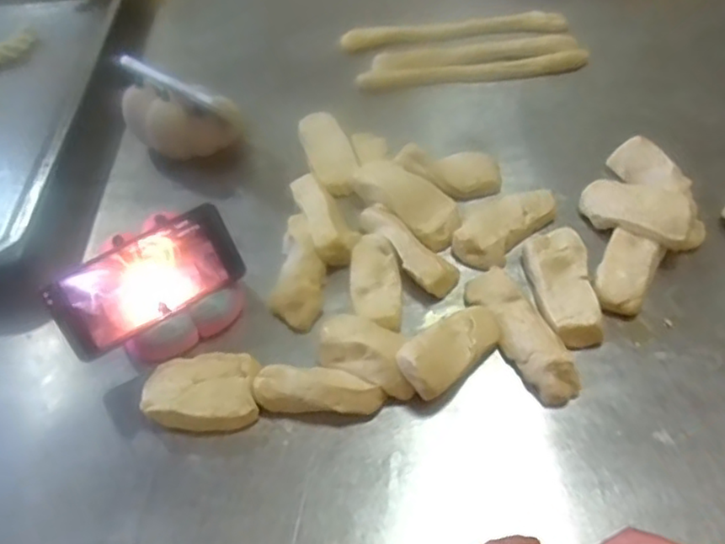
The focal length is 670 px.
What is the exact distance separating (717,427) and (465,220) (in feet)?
0.919

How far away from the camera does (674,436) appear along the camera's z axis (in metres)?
0.527

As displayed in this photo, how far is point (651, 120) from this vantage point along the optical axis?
765mm

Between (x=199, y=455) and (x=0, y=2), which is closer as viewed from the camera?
(x=199, y=455)

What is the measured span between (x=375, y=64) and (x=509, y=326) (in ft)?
1.378

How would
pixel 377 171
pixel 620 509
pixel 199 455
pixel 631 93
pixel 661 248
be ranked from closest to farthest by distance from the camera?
pixel 620 509
pixel 199 455
pixel 661 248
pixel 377 171
pixel 631 93

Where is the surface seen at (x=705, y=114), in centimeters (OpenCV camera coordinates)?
(38.3, -17.6, 75.5)

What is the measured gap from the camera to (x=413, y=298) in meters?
0.628

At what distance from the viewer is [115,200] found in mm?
737

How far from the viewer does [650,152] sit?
0.694 m

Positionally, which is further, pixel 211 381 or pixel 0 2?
pixel 0 2

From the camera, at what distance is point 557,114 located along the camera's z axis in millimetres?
792

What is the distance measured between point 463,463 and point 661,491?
146 millimetres

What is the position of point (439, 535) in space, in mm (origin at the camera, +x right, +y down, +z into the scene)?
(56, 193, 487)

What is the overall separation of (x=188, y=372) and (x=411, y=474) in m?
0.205

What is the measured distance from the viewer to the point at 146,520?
514 millimetres

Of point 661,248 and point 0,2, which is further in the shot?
point 0,2

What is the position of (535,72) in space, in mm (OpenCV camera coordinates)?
(212, -246, 824)

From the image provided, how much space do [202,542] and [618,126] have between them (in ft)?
2.035

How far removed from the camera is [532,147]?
0.766m

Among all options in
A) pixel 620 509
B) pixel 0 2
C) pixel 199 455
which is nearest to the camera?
pixel 620 509

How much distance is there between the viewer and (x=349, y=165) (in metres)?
0.726

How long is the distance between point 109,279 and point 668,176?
21.36 inches
